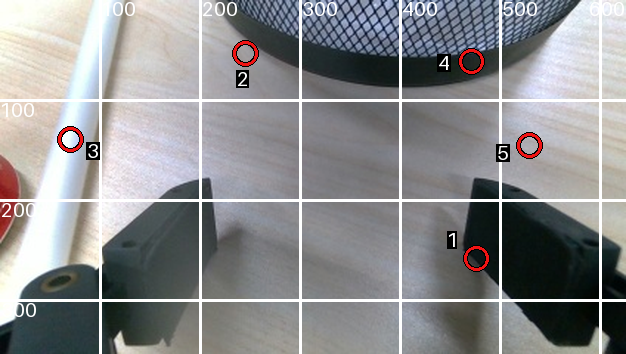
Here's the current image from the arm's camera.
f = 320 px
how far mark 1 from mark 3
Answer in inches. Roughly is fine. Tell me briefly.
The distance from mark 1 to mark 3 is 6 inches.
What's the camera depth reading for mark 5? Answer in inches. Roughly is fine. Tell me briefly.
From the lens, mark 5 is about 5 inches away.
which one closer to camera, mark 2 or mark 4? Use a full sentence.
Mark 2 and mark 4 differ in depth, and the closer of them is mark 4.
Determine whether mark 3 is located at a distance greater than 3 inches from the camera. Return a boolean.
True
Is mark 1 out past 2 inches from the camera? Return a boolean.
True
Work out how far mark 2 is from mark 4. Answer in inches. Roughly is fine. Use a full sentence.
The real-world distance between mark 2 and mark 4 is approximately 4 inches.
